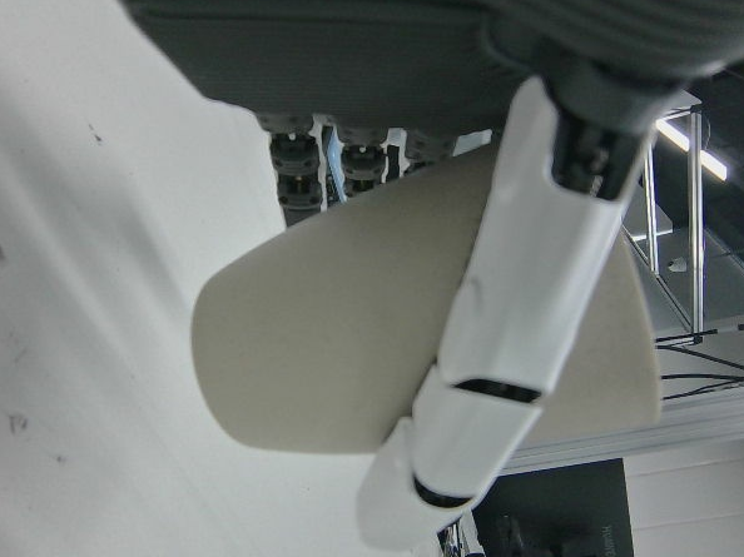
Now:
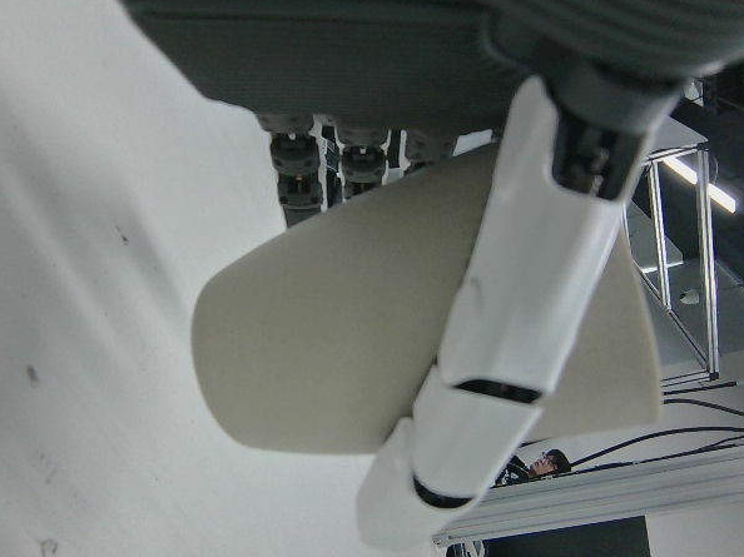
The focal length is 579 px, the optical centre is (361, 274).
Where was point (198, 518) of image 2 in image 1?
[179, 418]
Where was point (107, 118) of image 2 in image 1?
[83, 14]
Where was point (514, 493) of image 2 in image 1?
hidden
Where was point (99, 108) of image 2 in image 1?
[75, 2]
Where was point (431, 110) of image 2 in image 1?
on the gripper
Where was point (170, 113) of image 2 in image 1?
hidden
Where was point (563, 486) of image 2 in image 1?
hidden
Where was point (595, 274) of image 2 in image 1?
on the gripper
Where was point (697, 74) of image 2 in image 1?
on the gripper
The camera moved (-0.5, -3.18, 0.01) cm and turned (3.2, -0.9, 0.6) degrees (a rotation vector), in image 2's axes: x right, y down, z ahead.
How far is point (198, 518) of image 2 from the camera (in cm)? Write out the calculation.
Same point in image 1: (179, 418)
Lens distortion: small
With the camera's turn undone = (179, 418) rotated by (-3.2, 0.9, -0.6) degrees = (188, 454)
Disparity in y = 454 - 518 = -64 px
Pixels from centre = 454 - 274 = 180 px
Depth = (focal length * move down - pixels from centre * move ahead) / disparity = (579 * (-3.18) - 180 * 0.01) / (-64) = (-1841.22 - 1.8) / (-64) = -1843.02 / (-64) = 28.8 cm
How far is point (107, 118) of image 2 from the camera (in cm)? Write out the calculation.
Same point in image 1: (83, 14)
Lens distortion: small
With the camera's turn undone = (83, 14) rotated by (-3.2, 0.9, -0.6) degrees = (98, 56)
Disparity in y = 56 - 118 = -62 px
Pixels from centre = 56 - 274 = -218 px
Depth = (focal length * move down - pixels from centre * move ahead) / disparity = (579 * (-3.18) - (-218) * 0.01) / (-62) = (-1841.22 - (-2.18)) / (-62) = -1839.04 / (-62) = 29.7 cm
